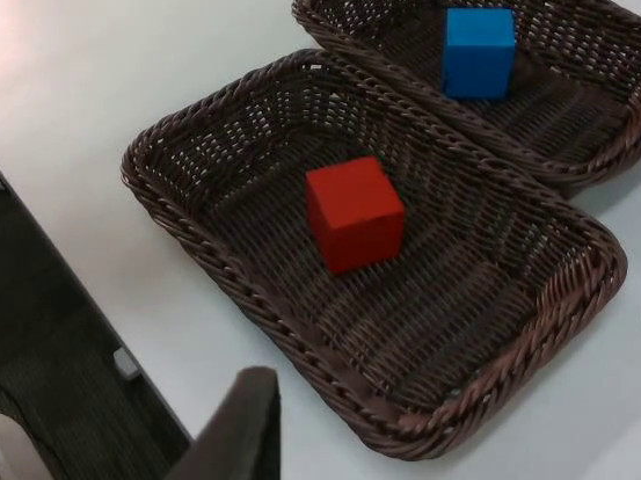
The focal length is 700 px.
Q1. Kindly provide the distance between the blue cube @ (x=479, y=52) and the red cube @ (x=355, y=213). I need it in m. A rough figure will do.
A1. about 0.19 m

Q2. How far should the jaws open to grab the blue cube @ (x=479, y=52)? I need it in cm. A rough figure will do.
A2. about 5 cm

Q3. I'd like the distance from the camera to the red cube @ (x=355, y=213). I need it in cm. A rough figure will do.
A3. about 43 cm

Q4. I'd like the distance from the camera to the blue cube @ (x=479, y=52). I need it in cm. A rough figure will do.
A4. about 53 cm

